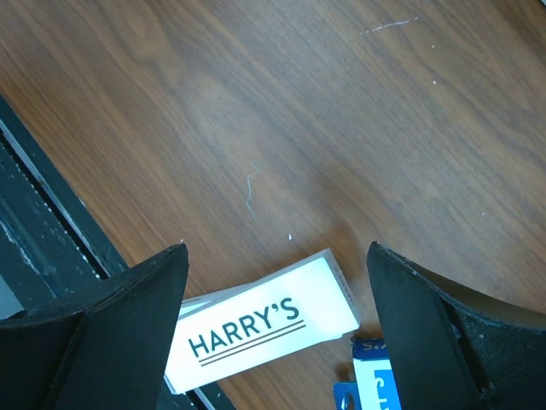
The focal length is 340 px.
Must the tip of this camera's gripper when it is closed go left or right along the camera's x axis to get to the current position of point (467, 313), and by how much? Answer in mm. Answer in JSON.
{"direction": "right", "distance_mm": 43}

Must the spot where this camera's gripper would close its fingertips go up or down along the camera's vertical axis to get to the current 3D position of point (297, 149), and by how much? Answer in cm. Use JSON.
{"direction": "up", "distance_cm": 7.1}

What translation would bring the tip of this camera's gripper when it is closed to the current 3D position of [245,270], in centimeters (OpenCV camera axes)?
(-3.2, 4.0, 17.4)

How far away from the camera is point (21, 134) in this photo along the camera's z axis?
37.4 centimetres

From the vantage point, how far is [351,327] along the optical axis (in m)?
0.236

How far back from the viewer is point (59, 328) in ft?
0.210

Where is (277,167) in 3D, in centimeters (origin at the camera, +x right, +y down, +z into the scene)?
(-0.2, -3.8, 30.4)

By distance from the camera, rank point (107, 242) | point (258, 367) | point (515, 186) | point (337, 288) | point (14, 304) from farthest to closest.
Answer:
1. point (14, 304)
2. point (107, 242)
3. point (258, 367)
4. point (515, 186)
5. point (337, 288)

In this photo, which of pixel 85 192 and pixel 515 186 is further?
pixel 85 192

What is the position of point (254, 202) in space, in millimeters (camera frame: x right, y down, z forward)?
(-23, -8, 313)

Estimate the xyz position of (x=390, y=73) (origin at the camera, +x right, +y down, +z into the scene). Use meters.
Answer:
(0.090, -0.111, 0.272)

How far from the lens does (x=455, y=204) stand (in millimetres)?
271

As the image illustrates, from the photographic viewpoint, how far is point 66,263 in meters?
0.372

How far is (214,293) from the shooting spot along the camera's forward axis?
326 mm

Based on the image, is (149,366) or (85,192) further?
(85,192)

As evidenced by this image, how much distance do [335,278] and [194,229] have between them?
158 millimetres

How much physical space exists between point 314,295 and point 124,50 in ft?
0.966

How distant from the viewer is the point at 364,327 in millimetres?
301

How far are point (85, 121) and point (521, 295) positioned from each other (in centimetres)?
43.7

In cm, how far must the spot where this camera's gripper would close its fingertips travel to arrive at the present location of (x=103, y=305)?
8.0

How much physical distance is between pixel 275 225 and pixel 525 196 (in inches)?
8.00

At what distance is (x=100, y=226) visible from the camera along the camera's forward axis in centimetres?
35.9

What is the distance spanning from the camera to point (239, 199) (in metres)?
0.316

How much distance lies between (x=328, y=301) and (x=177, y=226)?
0.176 m

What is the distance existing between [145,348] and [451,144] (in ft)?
0.855

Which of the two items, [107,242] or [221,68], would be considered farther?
[107,242]

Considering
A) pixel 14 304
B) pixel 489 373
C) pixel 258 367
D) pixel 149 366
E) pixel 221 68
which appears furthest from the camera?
pixel 14 304
